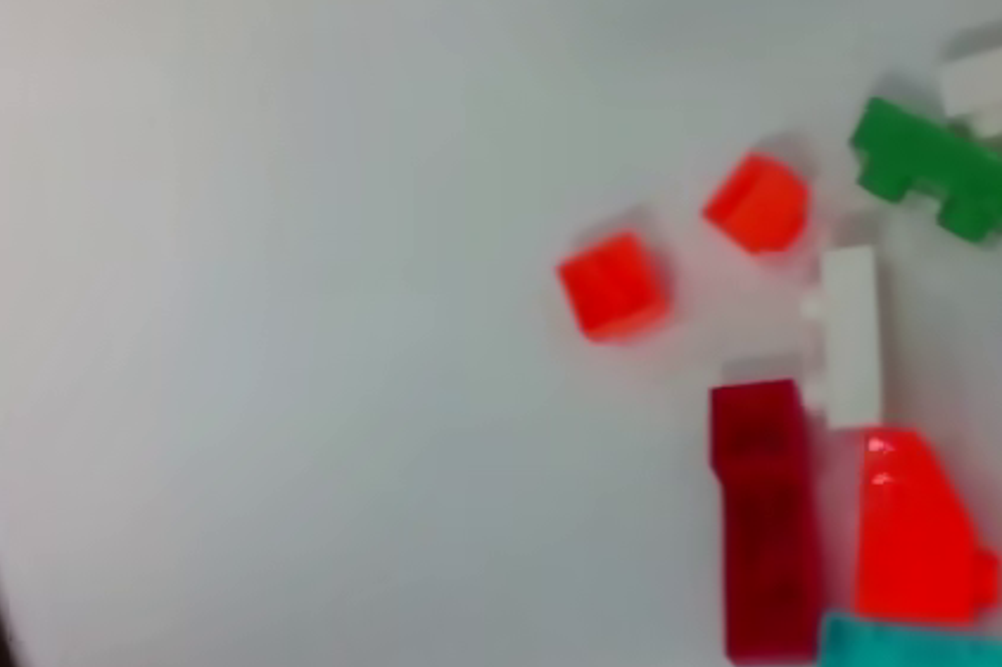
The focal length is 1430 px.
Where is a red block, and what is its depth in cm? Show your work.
Pixel: (927, 570)
Opposite edges: (926, 622), (936, 458)
Apparent span = √((936 - 926)² + (622 - 458)²) = 164 px
True span ≈ 2.7 cm
Distance from the camera = focal length · true span / apparent span = 1430 · 2.7 / 164 = 23.5 cm
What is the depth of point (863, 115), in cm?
24.9
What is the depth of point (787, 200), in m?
0.251
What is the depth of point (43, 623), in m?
0.288
